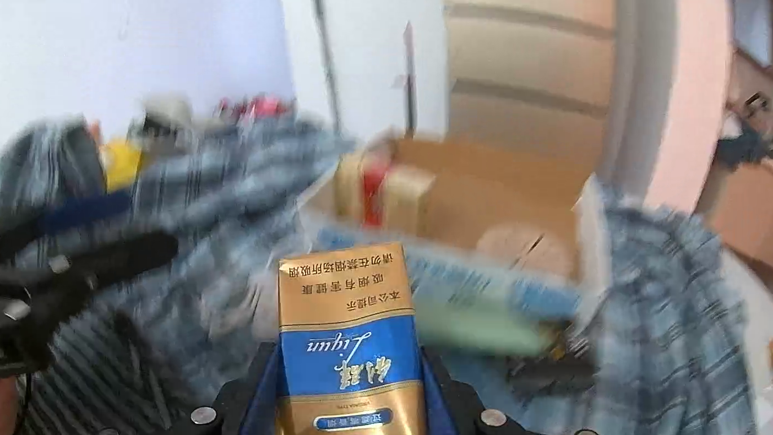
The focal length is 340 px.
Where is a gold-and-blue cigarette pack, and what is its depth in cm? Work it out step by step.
Position in the image: (350, 365)
Opposite edges: (283, 362), (420, 354)
Size in pixels = sqrt((420 - 283)**2 + (362 - 354)**2) = 137 px
Actual size ~ 4.6 cm
Depth = focal length * actual size / size in pixels = 340 * 4.6 / 137 = 11.4 cm
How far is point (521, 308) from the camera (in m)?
0.209
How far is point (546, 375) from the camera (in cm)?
15.3
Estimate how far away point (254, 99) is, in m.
2.916
